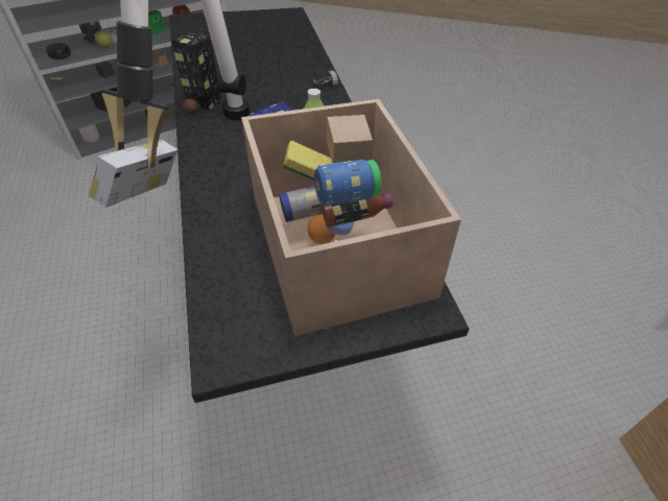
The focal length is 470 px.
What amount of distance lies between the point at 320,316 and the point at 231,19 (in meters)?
1.443

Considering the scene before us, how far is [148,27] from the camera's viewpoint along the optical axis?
0.844 metres

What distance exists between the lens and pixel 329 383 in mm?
1539

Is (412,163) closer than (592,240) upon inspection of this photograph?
Yes

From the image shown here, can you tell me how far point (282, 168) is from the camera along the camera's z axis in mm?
1088

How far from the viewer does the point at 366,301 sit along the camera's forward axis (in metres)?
0.872

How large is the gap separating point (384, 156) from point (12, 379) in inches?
54.25

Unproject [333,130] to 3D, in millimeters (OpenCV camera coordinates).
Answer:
(0, -245, 969)

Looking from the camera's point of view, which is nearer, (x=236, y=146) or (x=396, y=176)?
(x=396, y=176)

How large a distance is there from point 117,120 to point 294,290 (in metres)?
0.482

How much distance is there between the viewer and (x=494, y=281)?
1.821 meters

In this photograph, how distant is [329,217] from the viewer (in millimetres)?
923

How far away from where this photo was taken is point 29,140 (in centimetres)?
242.7

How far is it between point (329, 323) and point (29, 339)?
1.279 m

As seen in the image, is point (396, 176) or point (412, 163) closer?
point (412, 163)

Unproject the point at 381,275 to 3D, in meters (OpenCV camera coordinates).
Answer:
(0.084, 0.044, 0.827)

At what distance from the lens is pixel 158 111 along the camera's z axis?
0.887m
